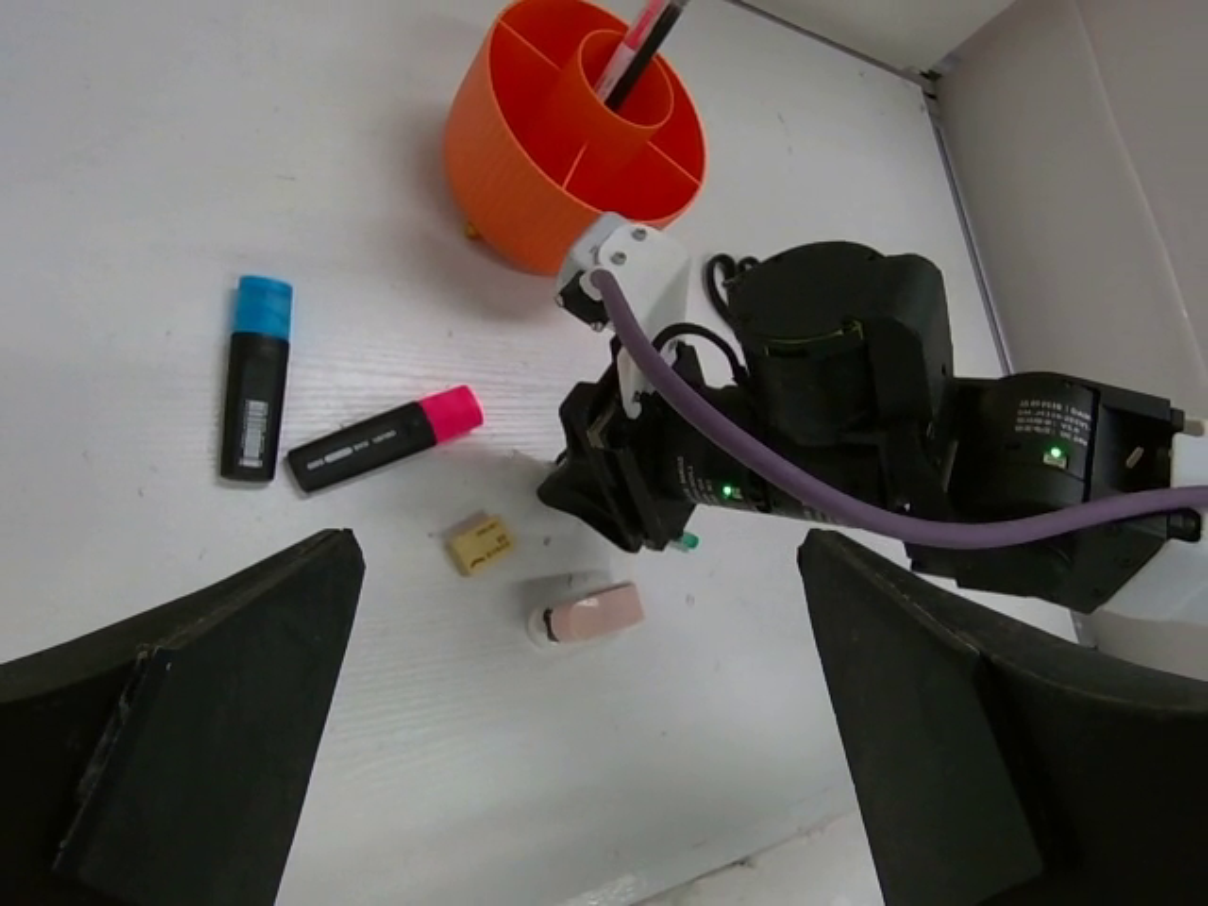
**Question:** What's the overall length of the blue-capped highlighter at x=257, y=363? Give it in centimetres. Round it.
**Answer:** 10

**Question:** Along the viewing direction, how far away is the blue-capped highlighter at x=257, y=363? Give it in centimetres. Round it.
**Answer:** 36

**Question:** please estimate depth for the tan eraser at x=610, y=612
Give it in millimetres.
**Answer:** 407

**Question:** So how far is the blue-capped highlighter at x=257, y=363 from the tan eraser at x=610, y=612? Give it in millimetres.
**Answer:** 222

